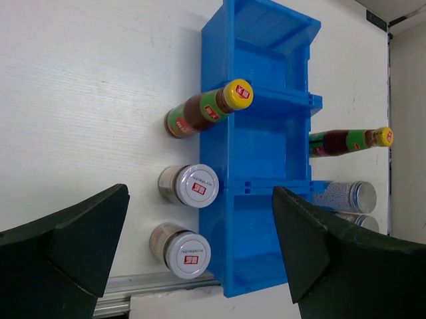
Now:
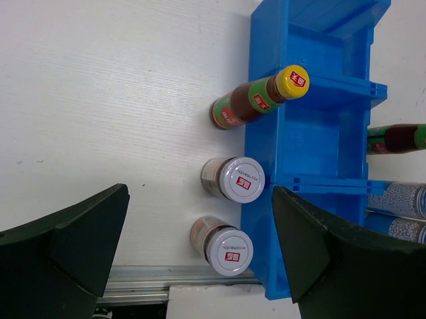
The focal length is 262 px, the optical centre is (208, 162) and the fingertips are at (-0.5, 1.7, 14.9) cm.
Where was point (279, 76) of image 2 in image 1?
[226, 89]
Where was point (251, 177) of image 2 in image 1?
[206, 182]
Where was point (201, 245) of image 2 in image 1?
[160, 251]
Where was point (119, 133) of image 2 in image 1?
[72, 145]
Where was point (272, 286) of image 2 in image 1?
[229, 285]
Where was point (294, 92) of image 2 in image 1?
[240, 104]
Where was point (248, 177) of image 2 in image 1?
[203, 183]
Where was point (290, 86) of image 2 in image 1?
[236, 98]
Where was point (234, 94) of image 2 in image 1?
[187, 104]
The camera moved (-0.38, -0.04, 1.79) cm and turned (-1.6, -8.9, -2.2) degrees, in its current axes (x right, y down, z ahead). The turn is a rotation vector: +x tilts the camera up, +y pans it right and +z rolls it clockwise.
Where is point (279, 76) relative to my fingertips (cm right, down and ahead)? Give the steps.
In image 1: (226, 89)
Lens distortion: small
Corrected for the turn = (226, 89) rotated by (1.6, 8.9, 2.2) degrees = (271, 81)
Disparity in x = 271 - 279 = -8 px, too small to triangulate
Depth by eye: about 26.1 cm
Right of the camera = (x - centre x) * depth / focal length = (279 - 208) * 26.1 / 262 = 7.1 cm
Down from the camera = (y - centre y) * depth / focal length = (76 - 162) * 26.1 / 262 = -8.6 cm
Offset = (right, down, depth) - fingertips = (7.1, -8.6, 26.1) - (-0.5, 1.7, 14.9) = (7.6, -10.3, 11.2) cm
Between the fingers? no
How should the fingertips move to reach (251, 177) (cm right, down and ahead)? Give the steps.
In image 1: (206, 182)
Lens distortion: small
Corrected for the turn = (206, 182) rotated by (1.6, 8.9, 2.2) degrees = (246, 176)
Disparity in x = 246 - 251 = -5 px, too small to triangulate
Depth by eye: about 34.6 cm
Right of the camera = (x - centre x) * depth / focal length = (251 - 208) * 34.6 / 262 = 5.7 cm
Down from the camera = (y - centre y) * depth / focal length = (177 - 162) * 34.6 / 262 = 2.0 cm
Offset = (right, down, depth) - fingertips = (5.7, 2.0, 34.6) - (-0.5, 1.7, 14.9) = (6.2, 0.3, 19.7) cm
Between the fingers? no
